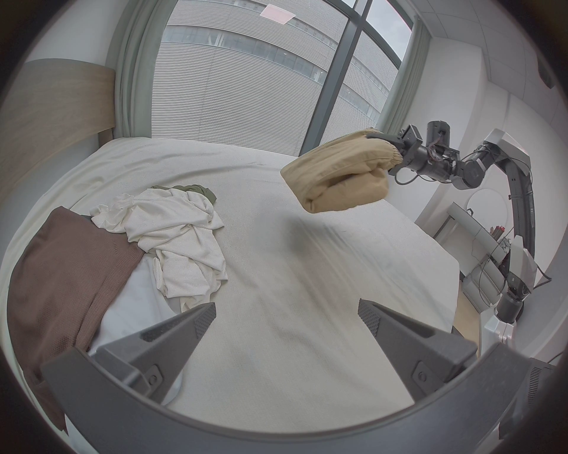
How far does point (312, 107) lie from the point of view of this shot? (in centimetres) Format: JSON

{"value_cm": 118.7}

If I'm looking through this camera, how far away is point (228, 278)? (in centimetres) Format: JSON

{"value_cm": 23.1}

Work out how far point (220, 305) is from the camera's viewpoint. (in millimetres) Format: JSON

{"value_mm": 195}

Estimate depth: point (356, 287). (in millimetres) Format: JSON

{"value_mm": 295}

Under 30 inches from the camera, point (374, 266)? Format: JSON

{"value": true}

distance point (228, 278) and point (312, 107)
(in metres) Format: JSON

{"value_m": 1.576}

